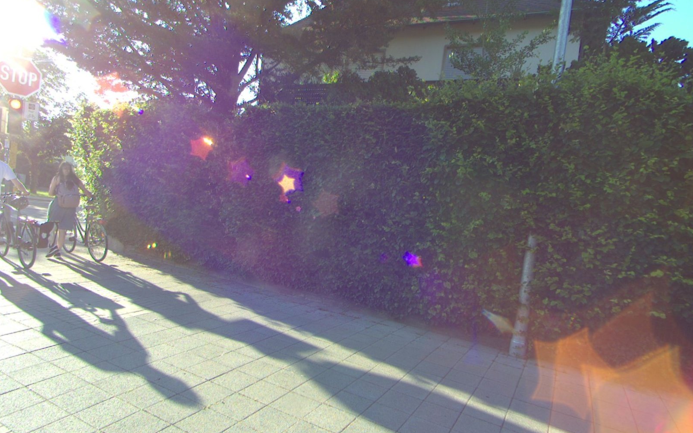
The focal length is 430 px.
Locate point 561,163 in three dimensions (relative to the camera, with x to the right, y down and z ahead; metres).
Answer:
(2.36, -0.56, 4.82)

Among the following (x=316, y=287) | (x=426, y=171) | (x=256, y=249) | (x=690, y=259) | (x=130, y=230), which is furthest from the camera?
(x=130, y=230)

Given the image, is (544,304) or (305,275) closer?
(544,304)

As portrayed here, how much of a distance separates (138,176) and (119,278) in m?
2.28

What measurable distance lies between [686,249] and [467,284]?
213 cm

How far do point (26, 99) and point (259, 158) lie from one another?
760cm

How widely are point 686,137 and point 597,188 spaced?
2.84 ft

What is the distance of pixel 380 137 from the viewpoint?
5812 mm

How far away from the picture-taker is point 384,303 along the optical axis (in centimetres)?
585

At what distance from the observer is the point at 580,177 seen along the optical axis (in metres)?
4.68

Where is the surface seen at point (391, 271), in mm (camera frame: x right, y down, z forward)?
(599, 716, 5782)

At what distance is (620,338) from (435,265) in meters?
2.11

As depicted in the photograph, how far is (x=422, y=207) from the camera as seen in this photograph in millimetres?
5518

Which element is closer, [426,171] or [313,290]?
[426,171]

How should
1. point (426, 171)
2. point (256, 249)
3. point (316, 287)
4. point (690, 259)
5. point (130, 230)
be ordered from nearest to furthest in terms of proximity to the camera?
1. point (690, 259)
2. point (426, 171)
3. point (316, 287)
4. point (256, 249)
5. point (130, 230)

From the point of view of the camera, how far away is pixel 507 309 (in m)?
5.06

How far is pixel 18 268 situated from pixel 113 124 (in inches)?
123

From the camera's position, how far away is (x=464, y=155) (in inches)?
205

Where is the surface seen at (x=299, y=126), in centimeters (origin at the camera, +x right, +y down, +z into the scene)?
(-70, -128, 631)

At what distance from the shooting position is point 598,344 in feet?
15.5

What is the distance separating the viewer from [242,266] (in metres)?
7.04

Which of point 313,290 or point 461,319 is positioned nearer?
point 461,319

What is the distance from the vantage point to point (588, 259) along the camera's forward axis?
4557 millimetres
